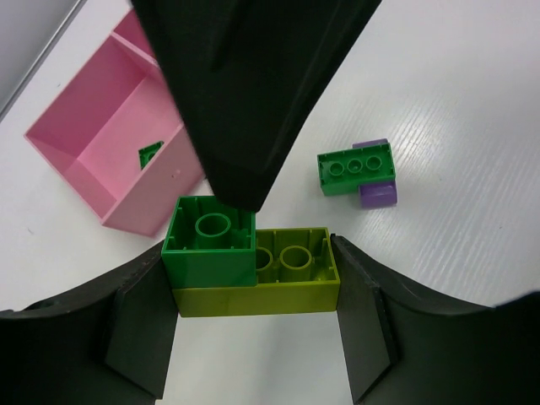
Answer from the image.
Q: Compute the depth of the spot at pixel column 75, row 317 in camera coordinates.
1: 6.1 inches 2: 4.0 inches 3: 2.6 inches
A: 3: 2.6 inches
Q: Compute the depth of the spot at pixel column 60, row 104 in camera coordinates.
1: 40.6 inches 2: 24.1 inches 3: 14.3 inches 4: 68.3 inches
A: 3: 14.3 inches
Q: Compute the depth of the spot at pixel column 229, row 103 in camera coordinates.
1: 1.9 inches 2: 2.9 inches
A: 2: 2.9 inches
